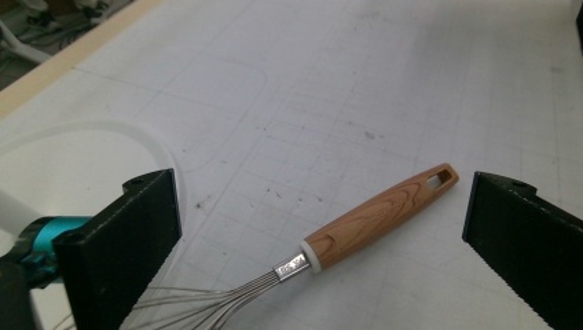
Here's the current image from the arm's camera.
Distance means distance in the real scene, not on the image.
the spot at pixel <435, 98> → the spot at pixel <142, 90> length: 28.8 cm
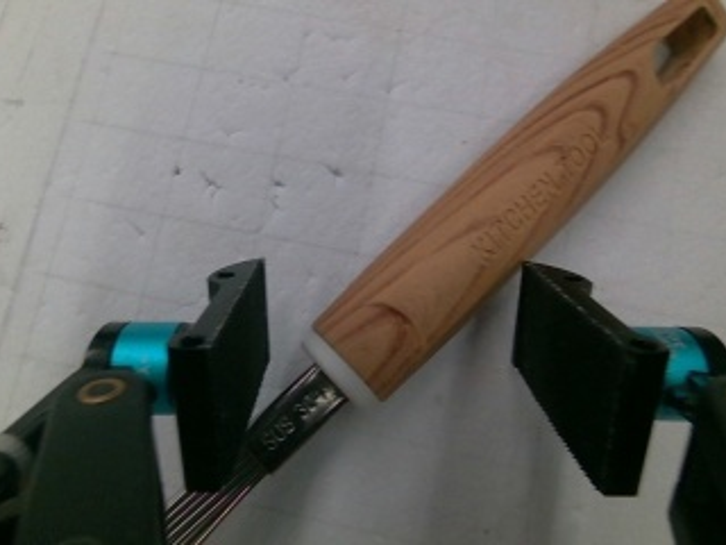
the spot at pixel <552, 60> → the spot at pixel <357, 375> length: 9.4 cm
